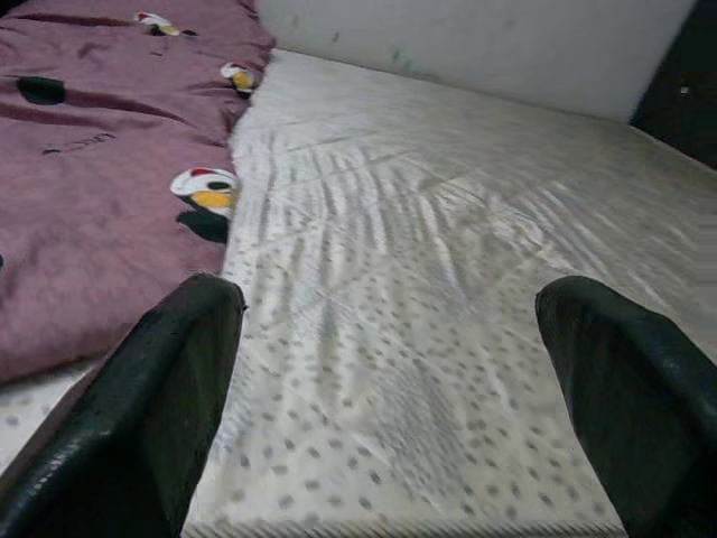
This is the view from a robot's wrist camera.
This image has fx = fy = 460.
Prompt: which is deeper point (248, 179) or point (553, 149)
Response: point (553, 149)

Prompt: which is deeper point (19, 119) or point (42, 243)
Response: point (19, 119)

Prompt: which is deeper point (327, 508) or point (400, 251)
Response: point (400, 251)

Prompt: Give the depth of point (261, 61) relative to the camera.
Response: 1012 millimetres

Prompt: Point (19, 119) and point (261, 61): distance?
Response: 591 millimetres

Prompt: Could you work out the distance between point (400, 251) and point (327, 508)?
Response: 298 millimetres

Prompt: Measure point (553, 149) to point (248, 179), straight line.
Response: 756 millimetres

